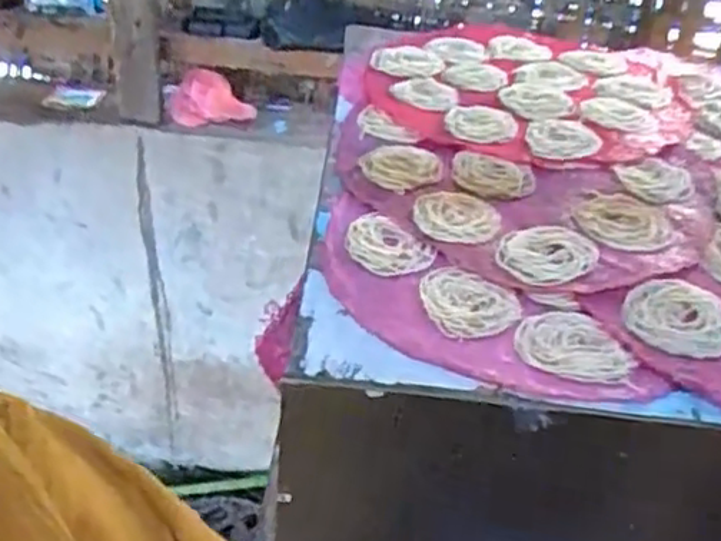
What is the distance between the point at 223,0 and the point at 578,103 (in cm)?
61.1

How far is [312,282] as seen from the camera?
2.034 feet

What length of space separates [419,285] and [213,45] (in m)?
0.722

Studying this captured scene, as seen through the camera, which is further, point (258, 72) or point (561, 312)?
point (258, 72)

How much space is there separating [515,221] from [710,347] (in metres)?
0.184

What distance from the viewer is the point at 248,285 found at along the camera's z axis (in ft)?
4.582

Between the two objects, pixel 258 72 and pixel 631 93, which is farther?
pixel 258 72

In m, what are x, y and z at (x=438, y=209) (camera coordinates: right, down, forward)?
(0.065, -0.050, 0.698)

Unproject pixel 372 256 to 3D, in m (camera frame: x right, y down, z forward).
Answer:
(0.009, -0.011, 0.651)

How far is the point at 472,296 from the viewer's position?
2.036 feet

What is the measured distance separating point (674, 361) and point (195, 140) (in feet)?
2.692

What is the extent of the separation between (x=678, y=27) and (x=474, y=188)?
656mm

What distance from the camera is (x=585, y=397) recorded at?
0.555 meters

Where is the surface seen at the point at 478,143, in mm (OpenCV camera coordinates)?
(109, -117, 779)

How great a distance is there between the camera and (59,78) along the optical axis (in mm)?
1298

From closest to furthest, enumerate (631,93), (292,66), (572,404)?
(572,404), (631,93), (292,66)

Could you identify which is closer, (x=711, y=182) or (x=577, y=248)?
(x=577, y=248)

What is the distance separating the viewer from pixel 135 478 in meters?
0.272

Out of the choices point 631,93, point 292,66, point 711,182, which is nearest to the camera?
point 711,182

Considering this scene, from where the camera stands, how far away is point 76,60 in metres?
1.271

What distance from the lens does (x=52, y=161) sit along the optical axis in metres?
1.253

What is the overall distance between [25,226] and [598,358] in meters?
1.035

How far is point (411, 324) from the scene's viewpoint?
1.958ft
